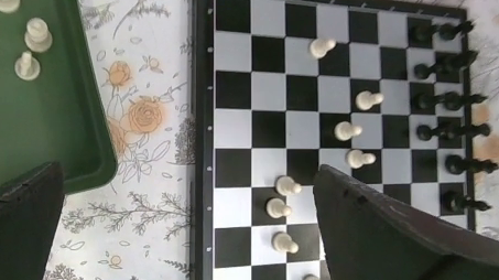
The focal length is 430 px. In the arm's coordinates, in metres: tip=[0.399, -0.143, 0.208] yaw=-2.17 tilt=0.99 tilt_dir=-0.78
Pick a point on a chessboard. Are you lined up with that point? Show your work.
Chessboard: at (204, 125)
Spot straight below the gripper: (118, 164)
Offset right in the image: about 0.065 m
Offset up in the image: about 0.032 m
Image right, in the arm's axes = (cos(yaw), sin(yaw)) = (cos(-2.17), sin(-2.17)) = (-0.564, -0.826)
Image up, in the arm's axes = (-sin(yaw), cos(yaw)) = (0.826, -0.564)
Move = offset right * image right + offset up * image up = 0.065 * (-0.564, -0.826) + 0.032 * (0.826, -0.564) = (-0.010, -0.072) m
New position = tip + move = (0.399, -0.143) + (-0.010, -0.072) = (0.389, -0.215) m
Distance to move = sqrt((-0.010)^2 + (-0.072)^2) = 0.073 m
Lined up (within 0.02 m)? 0.073 >= 0.02, so no
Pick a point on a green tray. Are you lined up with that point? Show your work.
Green tray: at (74, 47)
Spot straight below the gripper: (118, 164)
Offset right in the image: about -0.038 m
Offset up in the image: about 0.091 m
Image right, in the arm's axes = (cos(yaw), sin(yaw)) = (cos(-2.17), sin(-2.17)) = (-0.564, -0.826)
Image up, in the arm's axes = (-sin(yaw), cos(yaw)) = (0.826, -0.564)
Move = offset right * image right + offset up * image up = -0.038 * (-0.564, -0.826) + 0.091 * (0.826, -0.564) = (0.097, -0.020) m
New position = tip + move = (0.399, -0.143) + (0.097, -0.020) = (0.496, -0.163) m
Distance to move = sqrt(0.097^2 + (-0.020)^2) = 0.099 m
Lined up (within 0.02 m)? 0.099 >= 0.02, so no
